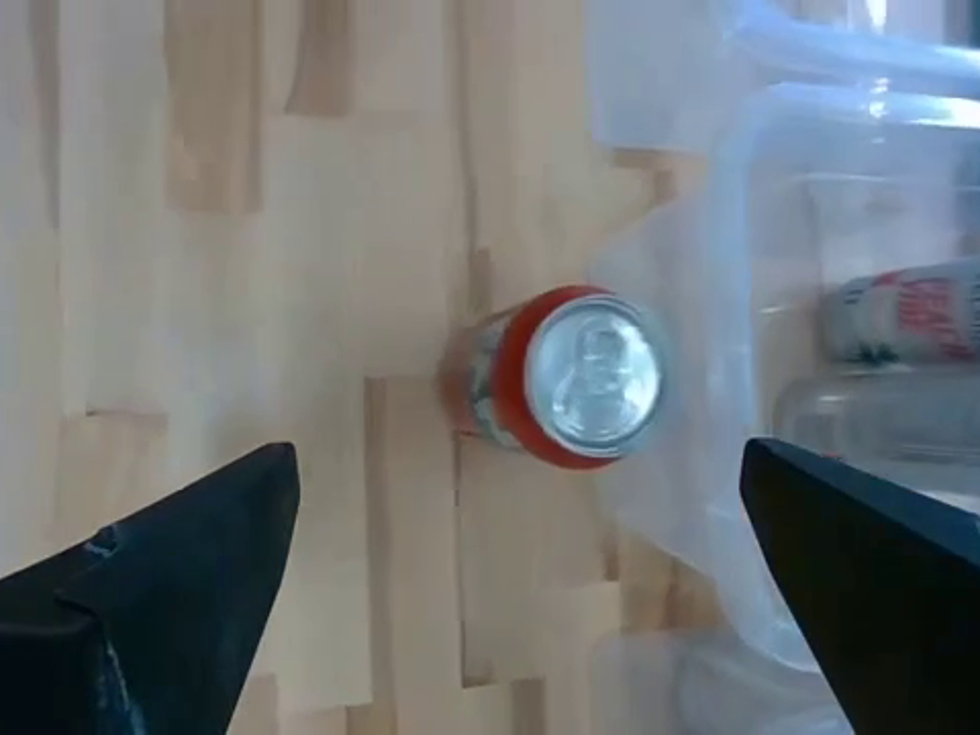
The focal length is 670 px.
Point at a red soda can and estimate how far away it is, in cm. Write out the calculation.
Pixel: (552, 370)
Opposite edges: (526, 453), (583, 286)
Apparent size = sqrt((583 - 526)^2 + (453 - 286)^2) = 176 px
True size ≈ 6.0 cm
Distance from the camera = focal length * true size / apparent size = 670 * 6.0 / 176 = 22.8 cm
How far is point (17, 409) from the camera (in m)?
0.283
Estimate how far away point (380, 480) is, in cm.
32.2
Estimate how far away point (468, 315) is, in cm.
33.7
